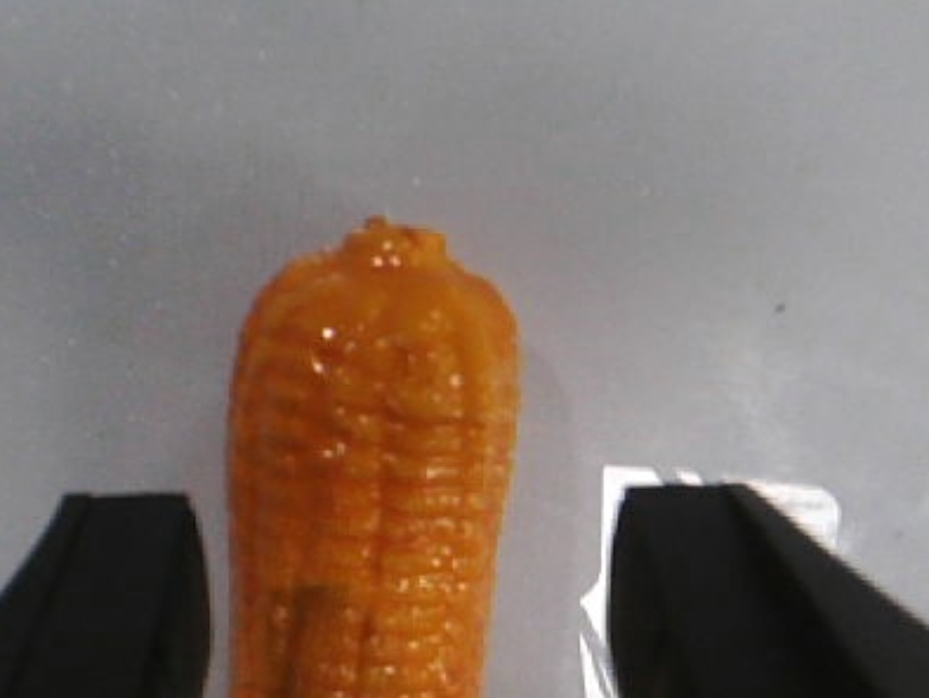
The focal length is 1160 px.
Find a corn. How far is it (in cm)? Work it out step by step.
Location: (371, 432)
Endpoints: (232, 535), (499, 538)
Apparent size = sqrt((499 - 232)^2 + (538 - 535)^2) = 267 px
Physical size ≈ 3.9 cm
Distance from the camera = focal length * physical size / apparent size = 1160 * 3.9 / 267 = 16.9 cm
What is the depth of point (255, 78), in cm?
20.4
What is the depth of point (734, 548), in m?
0.10
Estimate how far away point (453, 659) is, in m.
0.17
